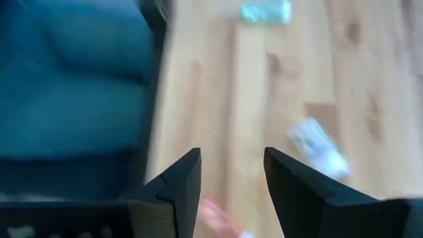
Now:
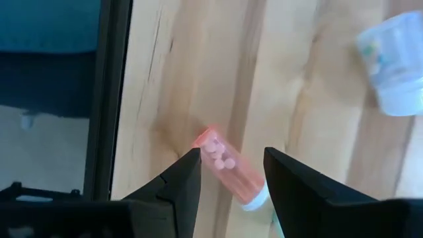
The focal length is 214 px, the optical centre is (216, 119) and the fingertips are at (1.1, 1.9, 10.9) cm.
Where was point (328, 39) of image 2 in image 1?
[272, 134]
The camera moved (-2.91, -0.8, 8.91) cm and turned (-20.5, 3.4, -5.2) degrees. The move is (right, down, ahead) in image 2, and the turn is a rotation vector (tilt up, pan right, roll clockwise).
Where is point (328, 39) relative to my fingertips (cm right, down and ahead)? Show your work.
Match in image 1: (272, 134)
Lens distortion: small
With the camera's turn undone = (272, 134) rotated by (20.5, -3.4, 5.2) degrees = (262, 61)
Disparity in x = 262 - 328 = -66 px
Pixels from centre = 262 - 216 = 46 px
Depth = (focal length · move right - pixels from centre · move ahead) / disparity = (214 · (-2.91) - 46 · 8.91) / (-66) = (-622.74 - 409.86) / (-66) = -1032.6 / (-66) = 15.6 cm
Right of the camera ≈ 8.3 cm
Down from the camera ≈ -5.9 cm
From the fingertips = (right, down, depth) - fingertips = (8.3, -5.9, 15.6) - (1.1, 1.9, 10.9) = (7.2, -7.8, 4.7) cm
Would closing now pinch that exact spot? no
